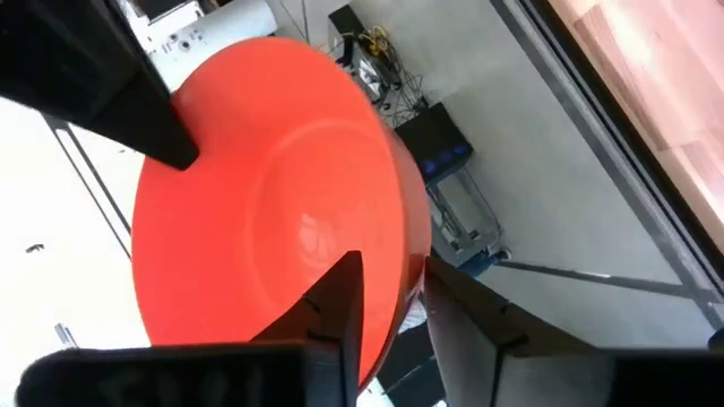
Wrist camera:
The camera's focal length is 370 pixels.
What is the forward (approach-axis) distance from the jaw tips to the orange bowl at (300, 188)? 7.4 cm
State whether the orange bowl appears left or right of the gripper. left
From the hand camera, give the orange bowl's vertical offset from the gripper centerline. 0.3 cm up
